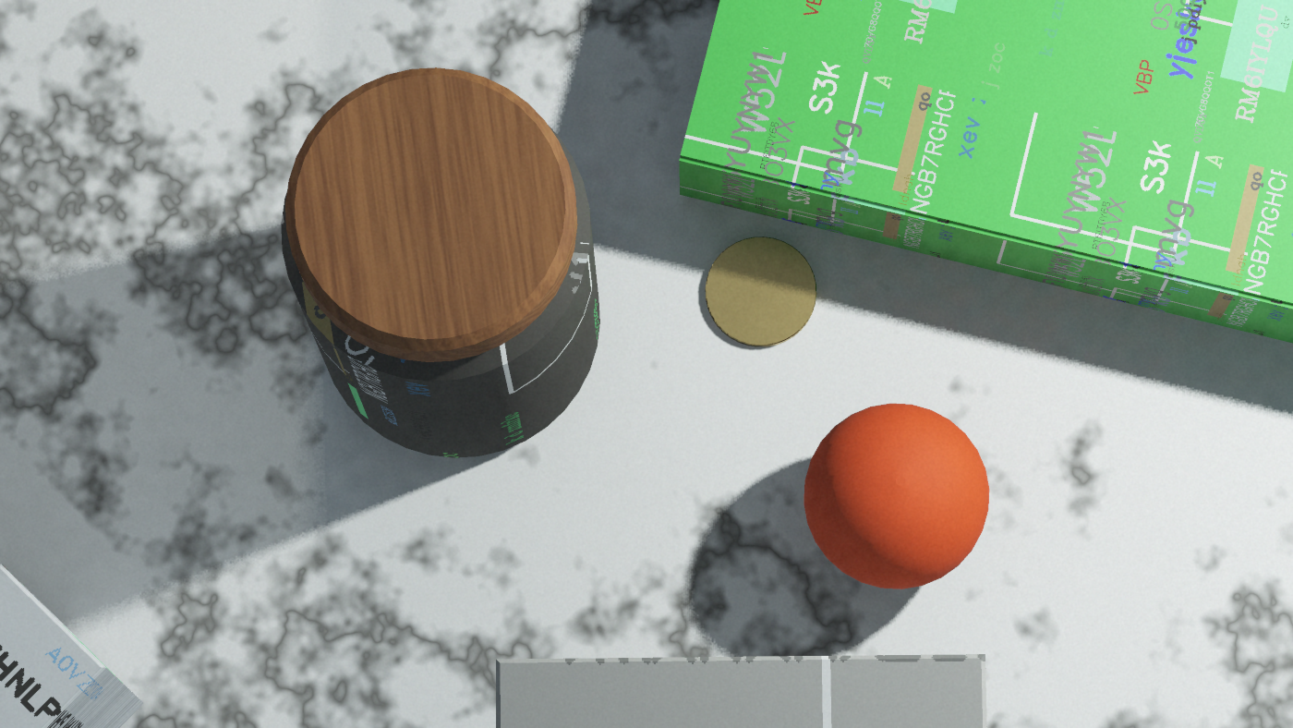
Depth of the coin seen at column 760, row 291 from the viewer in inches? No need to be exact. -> Estimated at 39 inches.
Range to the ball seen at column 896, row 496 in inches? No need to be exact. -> Around 37 inches.
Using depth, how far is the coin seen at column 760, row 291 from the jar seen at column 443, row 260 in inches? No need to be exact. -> 5 inches
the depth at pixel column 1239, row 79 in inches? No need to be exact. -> Its depth is about 38 inches.
